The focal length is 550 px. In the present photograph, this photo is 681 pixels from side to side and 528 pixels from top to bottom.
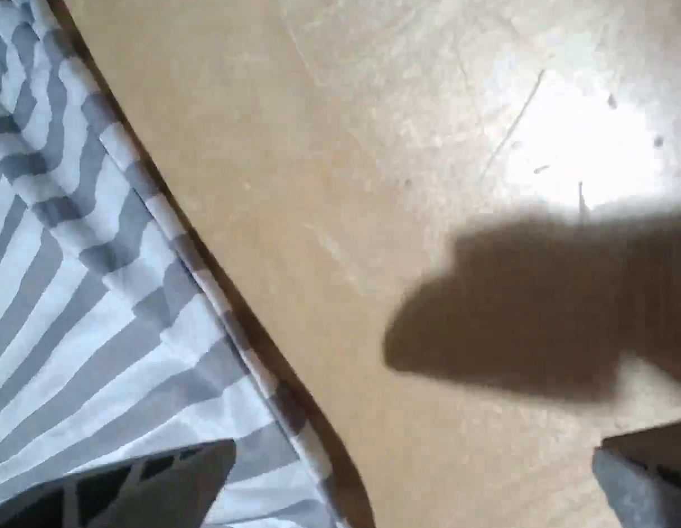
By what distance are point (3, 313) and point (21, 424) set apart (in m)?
0.085

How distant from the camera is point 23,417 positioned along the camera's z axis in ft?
1.101

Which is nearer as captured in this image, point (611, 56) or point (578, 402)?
point (611, 56)

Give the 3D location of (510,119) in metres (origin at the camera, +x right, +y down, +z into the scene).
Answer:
(0.034, -0.030, 0.109)

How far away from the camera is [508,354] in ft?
0.406

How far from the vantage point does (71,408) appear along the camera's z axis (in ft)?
0.929

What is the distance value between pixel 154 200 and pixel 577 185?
0.136 metres

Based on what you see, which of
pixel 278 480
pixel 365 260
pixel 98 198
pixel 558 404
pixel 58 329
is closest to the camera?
pixel 558 404

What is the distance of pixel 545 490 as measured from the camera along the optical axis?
127 millimetres

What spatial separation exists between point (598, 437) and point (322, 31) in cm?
11.5

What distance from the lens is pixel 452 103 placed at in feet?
0.380

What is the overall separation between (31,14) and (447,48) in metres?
0.173

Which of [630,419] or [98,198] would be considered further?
[98,198]

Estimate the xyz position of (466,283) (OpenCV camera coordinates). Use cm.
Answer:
(2.9, 0.4, 12.6)

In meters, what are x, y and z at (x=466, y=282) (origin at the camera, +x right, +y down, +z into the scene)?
(0.029, 0.004, 0.126)

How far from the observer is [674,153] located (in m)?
0.090

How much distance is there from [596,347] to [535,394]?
0.066 feet

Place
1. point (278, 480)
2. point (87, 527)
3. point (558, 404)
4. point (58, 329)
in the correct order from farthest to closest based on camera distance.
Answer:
point (58, 329) > point (278, 480) > point (558, 404) > point (87, 527)

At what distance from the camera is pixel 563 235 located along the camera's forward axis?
108mm

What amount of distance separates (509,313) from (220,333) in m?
0.096

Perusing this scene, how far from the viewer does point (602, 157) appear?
9.9 cm

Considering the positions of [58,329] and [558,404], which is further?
[58,329]

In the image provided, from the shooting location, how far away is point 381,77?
125mm
